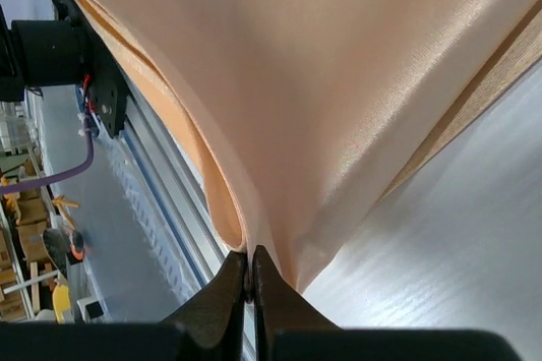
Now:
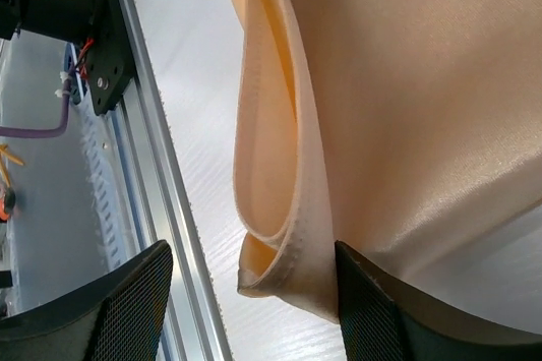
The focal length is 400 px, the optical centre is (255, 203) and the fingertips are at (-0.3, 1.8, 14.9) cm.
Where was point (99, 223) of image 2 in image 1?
[143, 231]
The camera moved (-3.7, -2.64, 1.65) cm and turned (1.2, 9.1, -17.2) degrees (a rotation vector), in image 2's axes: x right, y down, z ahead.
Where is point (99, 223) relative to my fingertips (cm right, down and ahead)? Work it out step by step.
In image 1: (143, 231)
Lens distortion: small
Corrected for the turn = (143, 231) rotated by (-1.2, -9.1, 17.2) degrees = (67, 195)
Shift in x = 67 − 99 = -32 px
Pixels from centre = 67 − 255 = -188 px
Depth = (focal length × move right − pixels from centre × move ahead) / shift = (400 × (-3.7) − (-188) × 1.65) / (-32) = (-1480 − (-310.2)) / (-32) = -1169.8 / (-32) = 36.6 cm
Right of the camera = (x − centre x) × depth / focal length = (99 − 255) × 36.6 / 400 = -14.3 cm
Down from the camera = (y − centre y) × depth / focal length = (223 − 203) × 36.6 / 400 = 1.8 cm
From the fingertips = (right, down, depth) − fingertips = (-14.3, 1.8, 36.6) − (-0.3, 1.8, 14.9) = (-14.0, 0.0, 21.7) cm
Between the fingers? no
